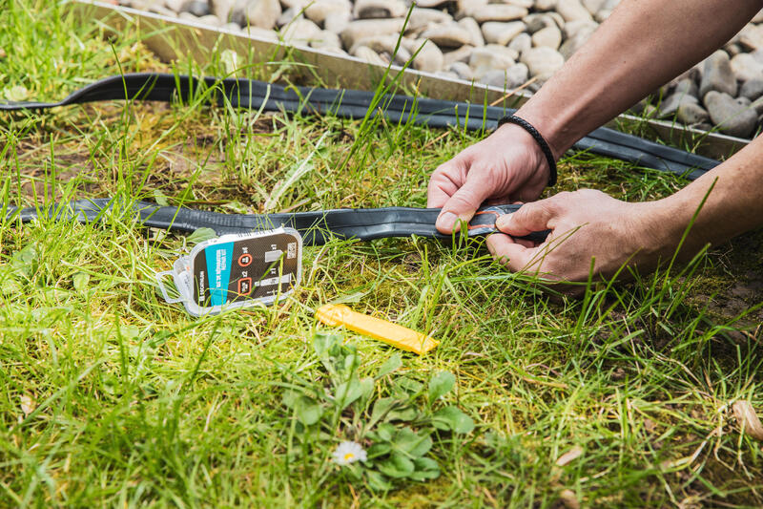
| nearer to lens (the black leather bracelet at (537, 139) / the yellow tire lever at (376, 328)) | the yellow tire lever |
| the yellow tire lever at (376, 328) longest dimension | 91 millimetres |
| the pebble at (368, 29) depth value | 978 millimetres |
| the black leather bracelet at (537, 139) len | 71 millimetres |
